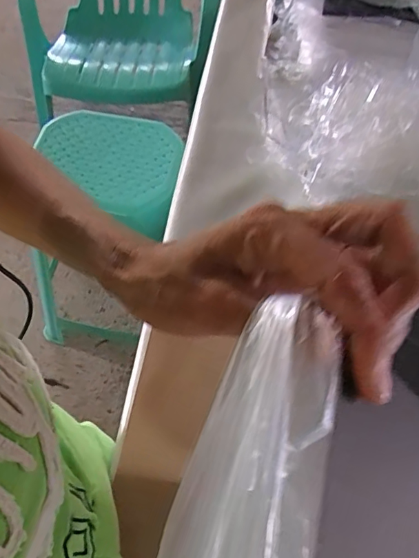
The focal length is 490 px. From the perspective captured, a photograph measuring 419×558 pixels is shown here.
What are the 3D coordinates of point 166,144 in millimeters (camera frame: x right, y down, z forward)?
(-106, -277, 1091)

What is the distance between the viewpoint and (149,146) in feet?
3.58

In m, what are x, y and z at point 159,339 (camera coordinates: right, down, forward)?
(-0.060, 0.071, 0.526)

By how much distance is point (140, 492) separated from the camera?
43.6 cm

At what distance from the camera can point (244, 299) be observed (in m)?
0.19

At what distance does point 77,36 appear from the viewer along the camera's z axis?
6.275ft

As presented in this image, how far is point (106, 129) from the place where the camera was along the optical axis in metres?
1.11

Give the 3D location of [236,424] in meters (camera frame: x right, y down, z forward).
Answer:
(0.007, 0.049, 0.156)

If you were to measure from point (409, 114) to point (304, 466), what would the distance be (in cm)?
54.8

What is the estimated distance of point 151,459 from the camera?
0.46 metres

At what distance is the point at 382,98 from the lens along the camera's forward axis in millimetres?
614

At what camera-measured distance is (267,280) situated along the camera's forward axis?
19.6 cm

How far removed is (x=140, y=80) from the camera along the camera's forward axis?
5.688ft
